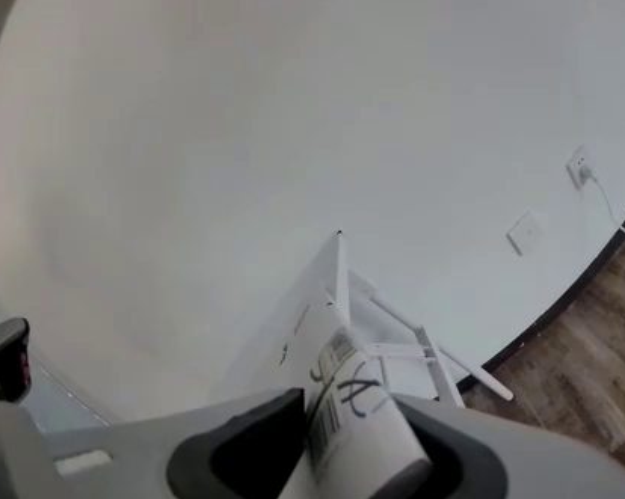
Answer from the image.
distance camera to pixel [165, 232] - 0.52 metres
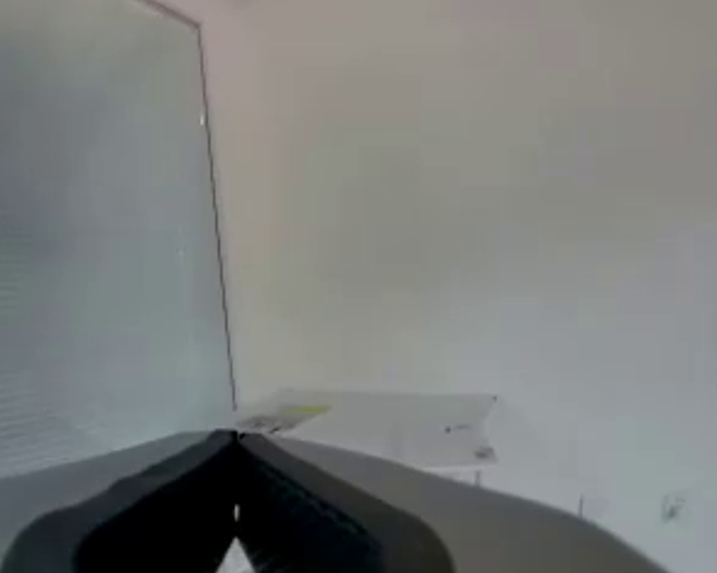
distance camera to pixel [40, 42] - 0.60 metres
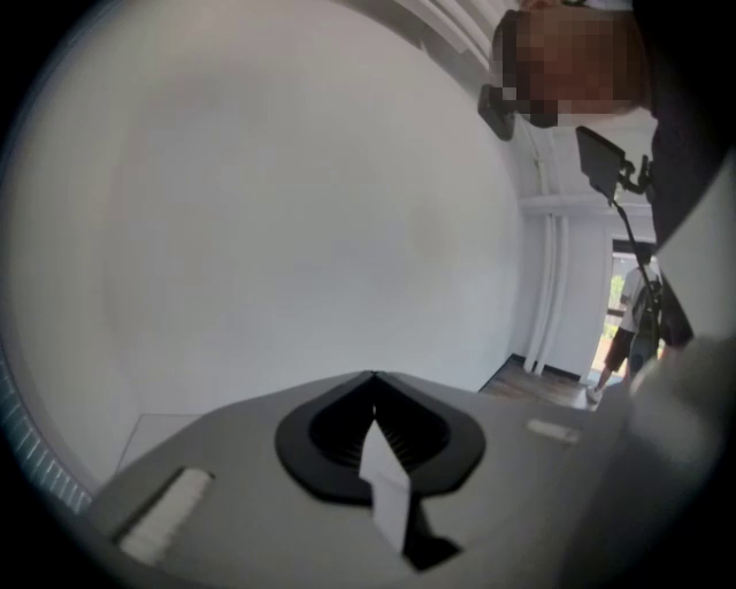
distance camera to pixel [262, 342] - 0.38 metres
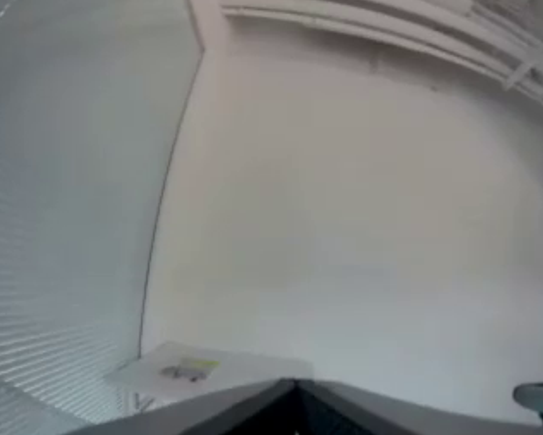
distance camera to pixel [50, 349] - 0.48 metres
